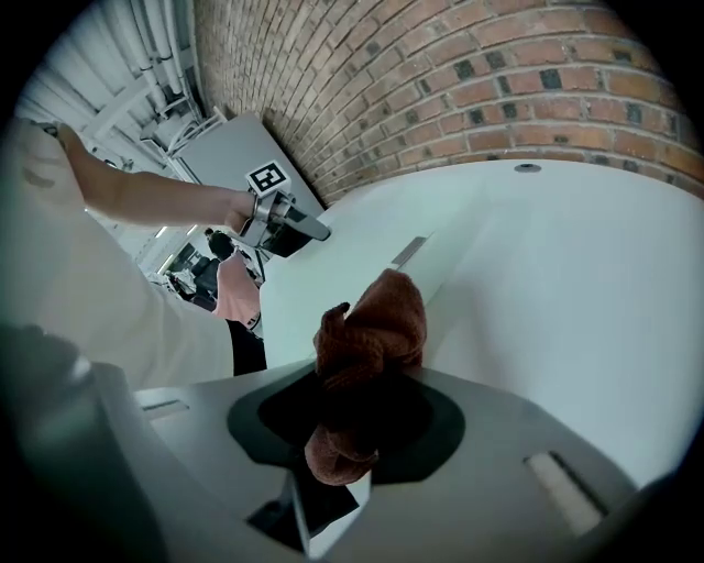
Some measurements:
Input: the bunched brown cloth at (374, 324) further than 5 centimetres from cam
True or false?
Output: True.
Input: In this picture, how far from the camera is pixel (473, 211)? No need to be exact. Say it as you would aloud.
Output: Twenty-one centimetres.
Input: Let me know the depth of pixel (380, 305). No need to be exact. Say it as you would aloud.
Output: Eleven centimetres.
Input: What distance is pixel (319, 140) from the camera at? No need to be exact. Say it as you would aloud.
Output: Sixty-seven centimetres.
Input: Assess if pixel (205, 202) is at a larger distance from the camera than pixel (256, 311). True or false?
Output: False.
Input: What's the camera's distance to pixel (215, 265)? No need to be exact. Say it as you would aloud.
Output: Two hundred thirty-five centimetres.
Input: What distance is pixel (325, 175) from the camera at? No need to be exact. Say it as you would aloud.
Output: Eighty-eight centimetres.
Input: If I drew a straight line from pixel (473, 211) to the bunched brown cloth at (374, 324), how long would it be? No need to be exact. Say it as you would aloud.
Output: Twenty-four centimetres.
